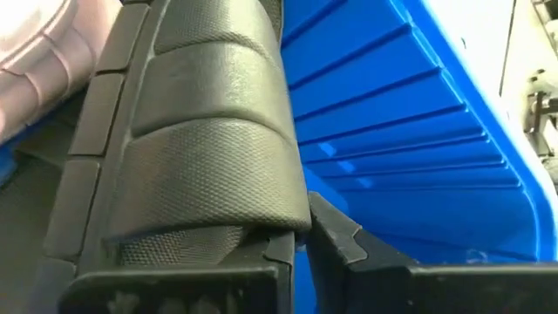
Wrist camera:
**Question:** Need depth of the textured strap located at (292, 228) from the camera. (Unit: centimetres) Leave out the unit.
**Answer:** 7.5

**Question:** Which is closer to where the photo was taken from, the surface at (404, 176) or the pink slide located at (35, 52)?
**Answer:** pink slide located at (35, 52)

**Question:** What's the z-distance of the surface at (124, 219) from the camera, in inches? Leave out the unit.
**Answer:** 3.1

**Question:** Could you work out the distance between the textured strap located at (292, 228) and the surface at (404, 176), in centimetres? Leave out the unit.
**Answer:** 21.8

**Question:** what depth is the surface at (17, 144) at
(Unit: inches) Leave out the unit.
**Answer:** 6.8

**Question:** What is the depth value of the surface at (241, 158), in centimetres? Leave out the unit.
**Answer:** 7.8

